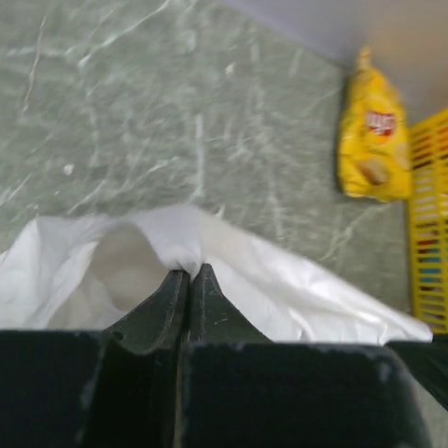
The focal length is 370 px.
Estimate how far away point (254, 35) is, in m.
0.507
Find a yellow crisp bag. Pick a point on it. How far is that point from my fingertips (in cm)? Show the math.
Where the fingertips would meet: at (196, 269), depth ≈ 14.9 cm
Yellow crisp bag: at (374, 137), depth ≈ 58.2 cm
Forward = object depth - fingertip depth = 58.2 - 14.9 = 43.3 cm
Right of the fingertips ≈ 26.9 cm
Down from the fingertips ≈ -16.0 cm
Straight-line distance = √(forward² + right² + down²) = √(43.3² + 26.9² + (-16.0)²) = 53.4 cm
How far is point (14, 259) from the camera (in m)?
0.315
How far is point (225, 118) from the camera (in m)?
0.462
